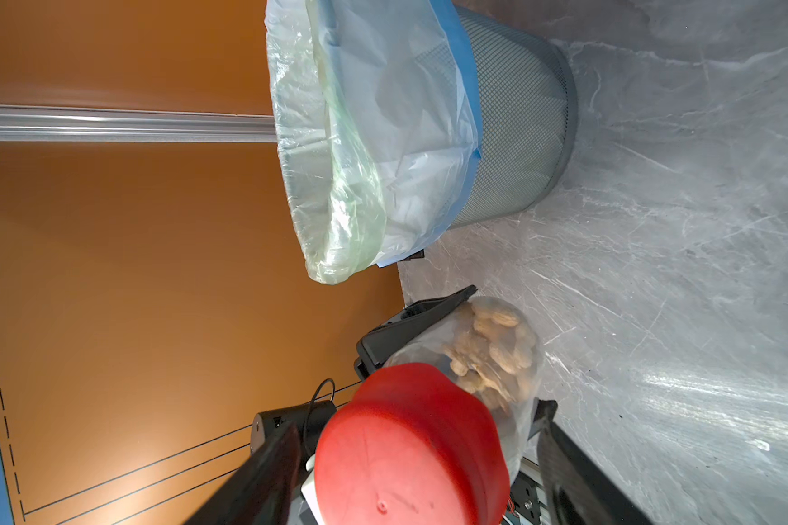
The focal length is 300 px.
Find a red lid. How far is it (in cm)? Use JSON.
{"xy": [410, 464], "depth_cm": 9.5}
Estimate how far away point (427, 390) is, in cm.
10.9
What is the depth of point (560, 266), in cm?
38.9
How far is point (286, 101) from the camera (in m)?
0.380
